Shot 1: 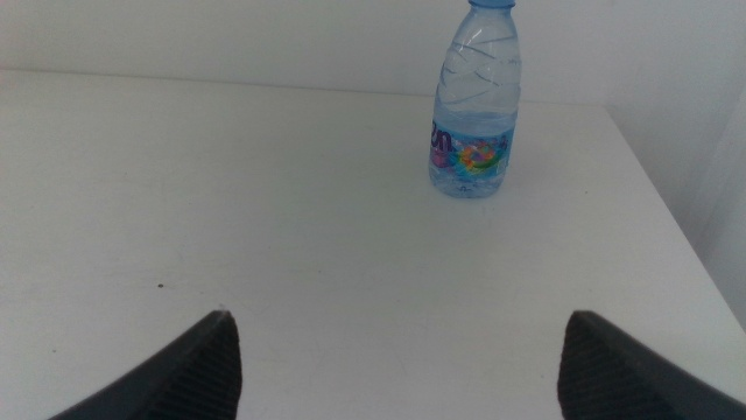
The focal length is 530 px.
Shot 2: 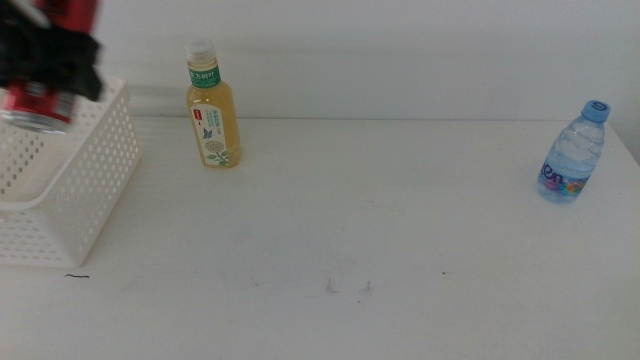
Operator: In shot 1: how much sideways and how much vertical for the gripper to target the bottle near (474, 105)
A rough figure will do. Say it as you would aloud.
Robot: right three inches and up zero inches
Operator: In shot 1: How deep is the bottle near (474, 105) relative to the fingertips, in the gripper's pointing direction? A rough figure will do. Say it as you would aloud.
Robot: twelve inches
